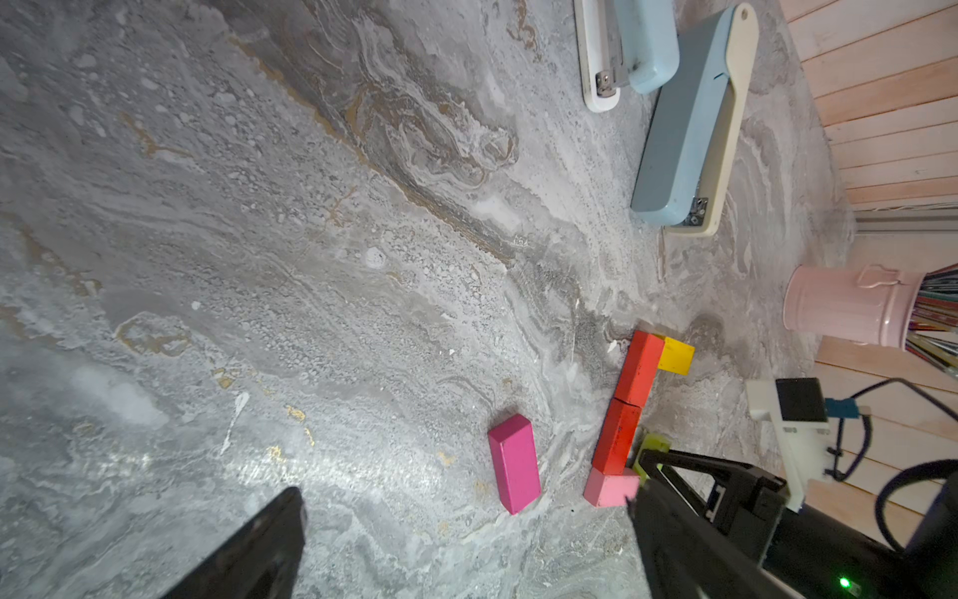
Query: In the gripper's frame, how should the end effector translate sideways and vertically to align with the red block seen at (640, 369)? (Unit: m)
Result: right: 0.144 m, down: 0.085 m
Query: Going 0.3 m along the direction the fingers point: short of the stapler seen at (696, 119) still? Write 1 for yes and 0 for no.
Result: 0
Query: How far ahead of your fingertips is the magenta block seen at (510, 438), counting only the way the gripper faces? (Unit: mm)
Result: 99 mm
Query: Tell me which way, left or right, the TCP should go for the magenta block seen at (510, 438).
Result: right
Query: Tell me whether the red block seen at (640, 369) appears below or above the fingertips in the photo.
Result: above
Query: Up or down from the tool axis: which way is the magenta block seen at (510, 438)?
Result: down
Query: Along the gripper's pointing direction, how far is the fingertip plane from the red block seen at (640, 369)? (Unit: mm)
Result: 170 mm
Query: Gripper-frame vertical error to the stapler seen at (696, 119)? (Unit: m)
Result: up: 0.091 m
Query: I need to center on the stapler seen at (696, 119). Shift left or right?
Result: right
